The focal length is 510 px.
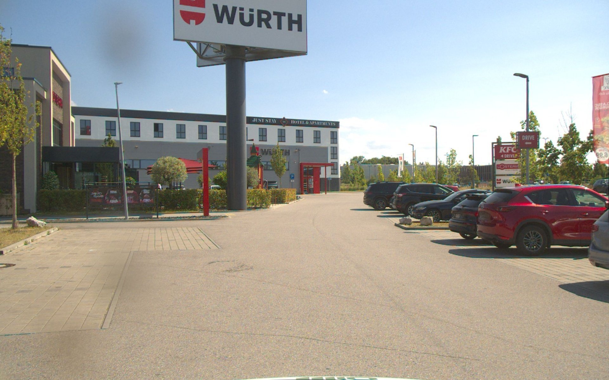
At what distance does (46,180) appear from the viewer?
2912 cm

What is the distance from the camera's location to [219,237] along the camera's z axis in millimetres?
16203

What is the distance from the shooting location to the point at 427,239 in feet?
50.7

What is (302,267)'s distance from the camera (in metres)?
10.1

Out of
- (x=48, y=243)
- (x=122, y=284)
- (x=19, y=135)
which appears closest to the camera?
(x=122, y=284)

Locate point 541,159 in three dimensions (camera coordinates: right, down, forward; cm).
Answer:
(1412, -162, 3120)

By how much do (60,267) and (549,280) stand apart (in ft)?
30.2

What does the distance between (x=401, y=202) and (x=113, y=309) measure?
21939mm

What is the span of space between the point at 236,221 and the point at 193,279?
14.6 metres

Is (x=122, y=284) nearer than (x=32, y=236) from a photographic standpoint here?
Yes

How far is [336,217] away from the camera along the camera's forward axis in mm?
26151

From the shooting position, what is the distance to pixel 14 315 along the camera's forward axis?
20.6 ft

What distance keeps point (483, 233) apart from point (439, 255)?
5.55 feet

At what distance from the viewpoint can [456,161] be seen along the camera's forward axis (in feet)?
190

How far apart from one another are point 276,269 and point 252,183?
30.6 meters

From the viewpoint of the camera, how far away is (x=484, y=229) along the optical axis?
1293cm

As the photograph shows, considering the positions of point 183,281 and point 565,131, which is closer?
point 183,281

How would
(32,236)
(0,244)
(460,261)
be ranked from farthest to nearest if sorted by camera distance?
1. (32,236)
2. (0,244)
3. (460,261)

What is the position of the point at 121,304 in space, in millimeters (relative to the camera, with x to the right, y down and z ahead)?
(-2480, 1490, 6774)

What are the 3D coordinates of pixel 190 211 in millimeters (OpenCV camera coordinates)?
(-6819, 1348, 29384)

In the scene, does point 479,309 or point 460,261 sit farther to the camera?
point 460,261

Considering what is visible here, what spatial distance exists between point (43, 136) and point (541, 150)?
28.2 metres

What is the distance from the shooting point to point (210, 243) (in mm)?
14695
